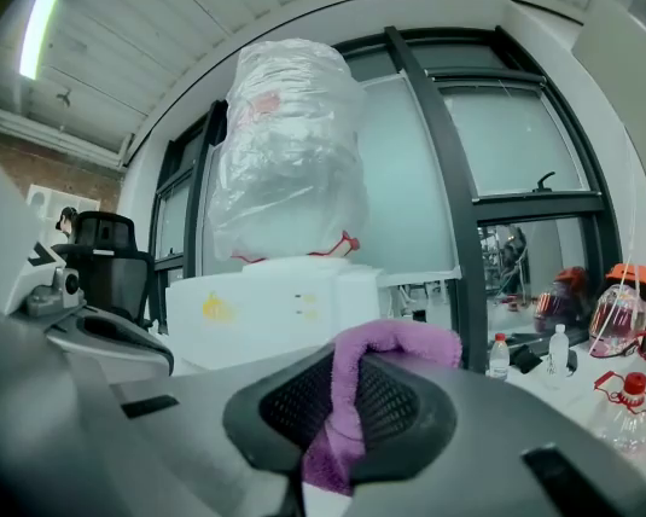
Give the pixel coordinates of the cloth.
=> 395,343
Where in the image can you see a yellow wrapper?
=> Not in frame
